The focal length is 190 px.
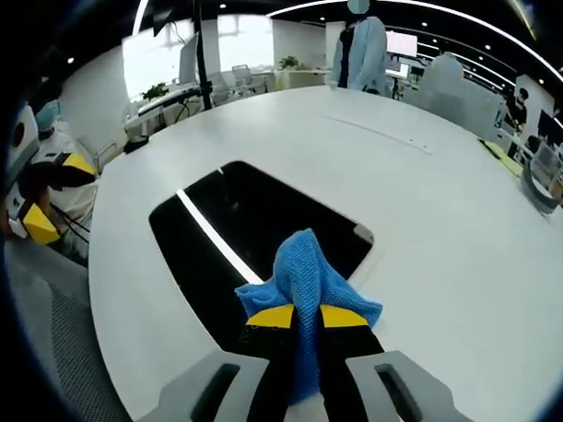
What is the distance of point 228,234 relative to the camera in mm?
183

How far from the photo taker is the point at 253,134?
0.376 meters

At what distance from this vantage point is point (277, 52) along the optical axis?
3.841 metres

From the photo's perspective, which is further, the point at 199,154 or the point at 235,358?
the point at 199,154

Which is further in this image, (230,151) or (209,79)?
(209,79)

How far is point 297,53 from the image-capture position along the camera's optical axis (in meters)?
4.026

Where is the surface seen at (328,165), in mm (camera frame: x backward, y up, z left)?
(-266, 65, -66)

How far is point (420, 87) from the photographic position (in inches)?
26.36

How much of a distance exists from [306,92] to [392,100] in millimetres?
418

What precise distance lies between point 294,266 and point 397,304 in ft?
0.295

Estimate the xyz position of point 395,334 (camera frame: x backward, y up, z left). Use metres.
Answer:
(-0.102, -0.090, -0.082)

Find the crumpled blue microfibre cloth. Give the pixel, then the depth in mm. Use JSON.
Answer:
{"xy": [304, 275], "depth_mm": 114}

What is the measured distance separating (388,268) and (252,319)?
122 mm

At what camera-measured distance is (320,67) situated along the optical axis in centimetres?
353.9

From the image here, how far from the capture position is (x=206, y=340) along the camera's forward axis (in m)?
0.113

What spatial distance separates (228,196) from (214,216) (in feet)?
0.111

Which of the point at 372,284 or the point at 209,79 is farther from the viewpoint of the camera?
the point at 209,79

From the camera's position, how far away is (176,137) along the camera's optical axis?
1.478ft
